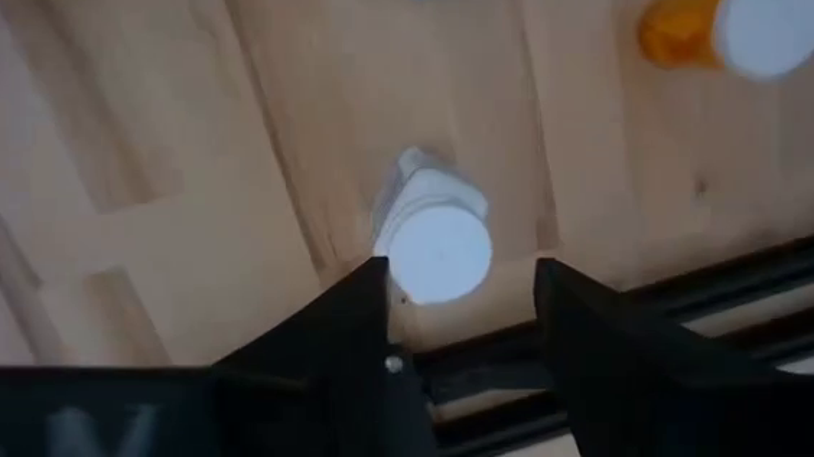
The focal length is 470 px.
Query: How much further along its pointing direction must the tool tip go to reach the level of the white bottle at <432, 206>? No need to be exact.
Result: 2 inches
